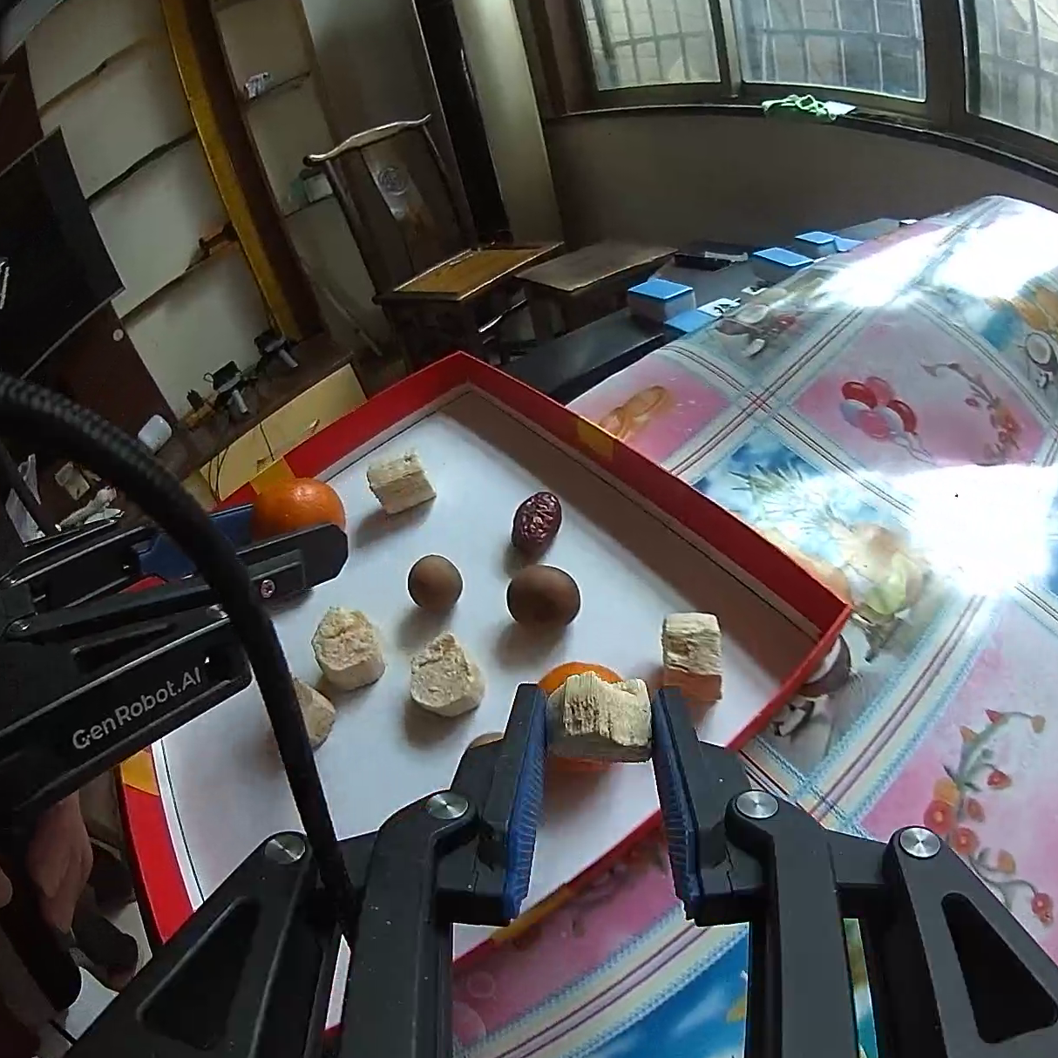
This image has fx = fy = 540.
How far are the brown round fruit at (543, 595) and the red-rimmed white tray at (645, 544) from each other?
54 millimeters
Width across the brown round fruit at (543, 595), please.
Something like 26 millimeters.
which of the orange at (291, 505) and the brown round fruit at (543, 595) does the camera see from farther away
That would be the brown round fruit.
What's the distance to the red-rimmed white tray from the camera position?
That's 222 millimeters.
